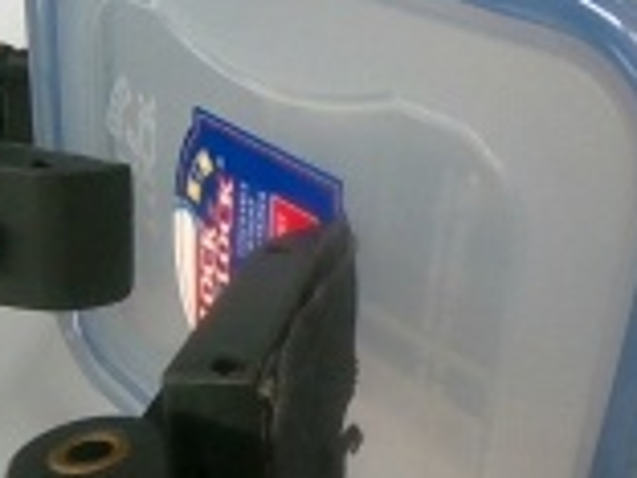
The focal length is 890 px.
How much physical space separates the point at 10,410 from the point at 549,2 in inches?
10.92

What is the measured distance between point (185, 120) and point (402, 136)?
0.160 feet

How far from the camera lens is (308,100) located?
100mm

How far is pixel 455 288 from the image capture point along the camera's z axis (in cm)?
8.5

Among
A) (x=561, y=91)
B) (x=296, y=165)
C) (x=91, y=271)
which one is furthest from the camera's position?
(x=91, y=271)

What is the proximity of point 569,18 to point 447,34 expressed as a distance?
14mm

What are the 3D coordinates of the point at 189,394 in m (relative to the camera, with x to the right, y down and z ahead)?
(-0.009, 0.011, 0.067)

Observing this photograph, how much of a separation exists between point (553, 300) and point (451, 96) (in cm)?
2.1

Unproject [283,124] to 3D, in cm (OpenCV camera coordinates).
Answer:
(-0.3, -1.3, 10.4)

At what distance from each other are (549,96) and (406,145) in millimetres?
19

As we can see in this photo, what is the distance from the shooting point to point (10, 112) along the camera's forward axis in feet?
0.62

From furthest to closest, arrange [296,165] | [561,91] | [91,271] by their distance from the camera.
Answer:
[91,271] > [296,165] > [561,91]

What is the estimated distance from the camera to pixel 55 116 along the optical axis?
0.17 meters

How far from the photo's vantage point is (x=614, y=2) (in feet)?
0.22

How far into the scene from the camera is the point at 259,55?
4.17 inches

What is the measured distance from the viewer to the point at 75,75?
0.519 feet

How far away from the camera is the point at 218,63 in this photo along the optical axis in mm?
117

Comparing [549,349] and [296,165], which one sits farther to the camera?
[296,165]

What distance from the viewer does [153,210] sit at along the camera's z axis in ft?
0.48

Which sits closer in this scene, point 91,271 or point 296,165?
point 296,165

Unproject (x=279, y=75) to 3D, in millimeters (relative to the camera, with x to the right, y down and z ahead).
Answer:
(-4, -19, 104)
